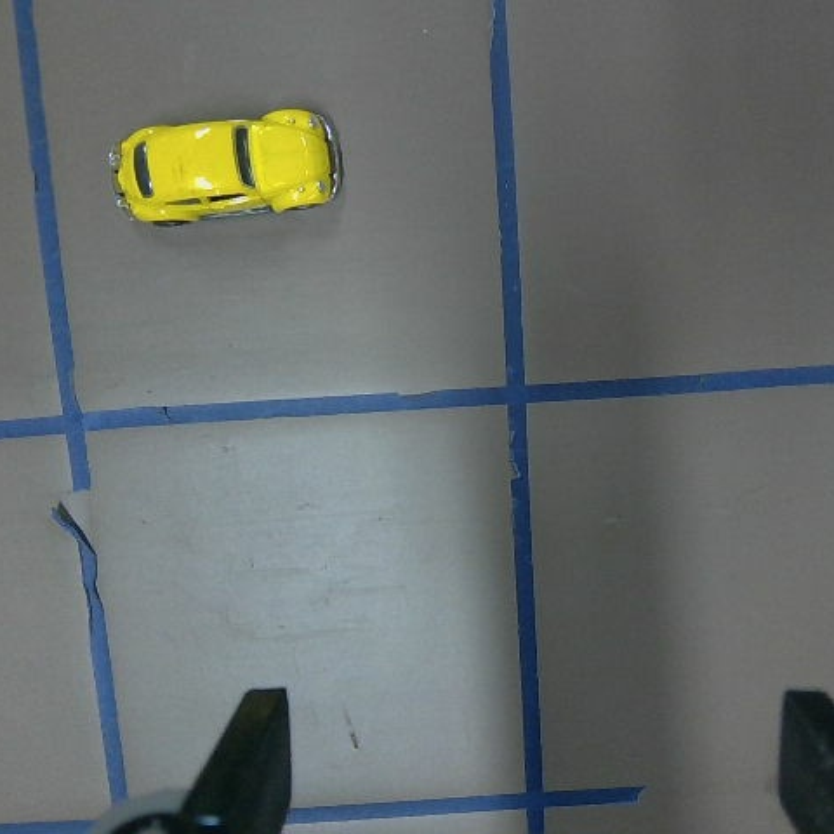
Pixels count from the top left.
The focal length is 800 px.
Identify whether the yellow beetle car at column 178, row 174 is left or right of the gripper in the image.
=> left
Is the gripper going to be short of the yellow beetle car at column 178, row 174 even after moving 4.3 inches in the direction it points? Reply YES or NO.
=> YES
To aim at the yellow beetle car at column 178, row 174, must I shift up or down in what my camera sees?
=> up
